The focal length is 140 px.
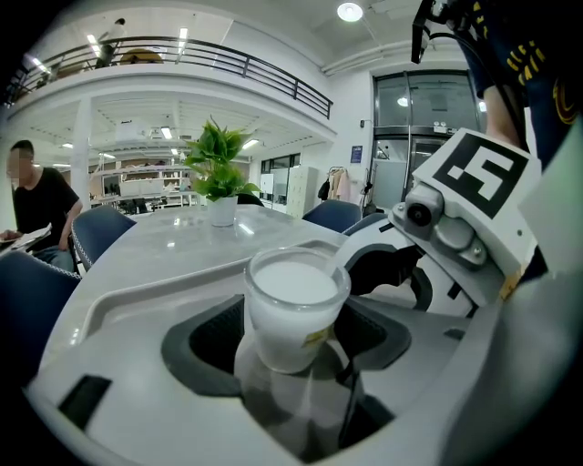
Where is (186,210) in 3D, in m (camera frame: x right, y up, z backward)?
(-0.547, 0.098, -0.607)

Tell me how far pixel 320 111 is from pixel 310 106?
399mm

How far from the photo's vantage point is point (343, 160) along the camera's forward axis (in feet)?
11.130

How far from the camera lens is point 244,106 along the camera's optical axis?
1934mm

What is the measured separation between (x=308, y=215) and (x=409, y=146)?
3.314 meters

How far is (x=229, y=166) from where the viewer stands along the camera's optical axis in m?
0.375

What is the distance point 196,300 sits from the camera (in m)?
0.138

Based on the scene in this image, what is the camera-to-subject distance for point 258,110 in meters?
2.133

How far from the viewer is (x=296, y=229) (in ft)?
1.548

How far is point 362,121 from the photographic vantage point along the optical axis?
2.703 meters

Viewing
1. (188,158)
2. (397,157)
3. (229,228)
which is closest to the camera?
(188,158)

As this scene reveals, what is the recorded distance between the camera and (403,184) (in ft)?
8.611

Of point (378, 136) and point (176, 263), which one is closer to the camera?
point (176, 263)

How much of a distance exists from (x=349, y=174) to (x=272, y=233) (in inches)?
135.20

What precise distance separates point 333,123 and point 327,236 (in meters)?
4.445

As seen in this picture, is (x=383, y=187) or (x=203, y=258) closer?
(x=203, y=258)

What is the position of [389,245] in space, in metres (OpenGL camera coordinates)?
(0.079, -0.013, -0.097)

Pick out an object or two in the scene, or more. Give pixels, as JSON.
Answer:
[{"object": "cup", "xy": [294, 306]}]
